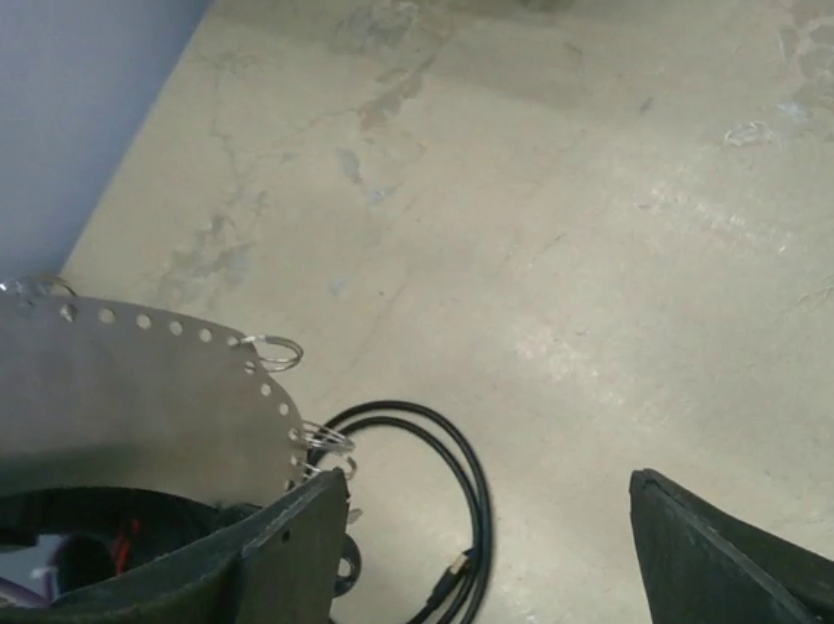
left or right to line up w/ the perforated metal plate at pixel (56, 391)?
Left for the perforated metal plate at pixel (56, 391).
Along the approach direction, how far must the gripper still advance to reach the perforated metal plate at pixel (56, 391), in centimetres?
1.6 cm ahead.
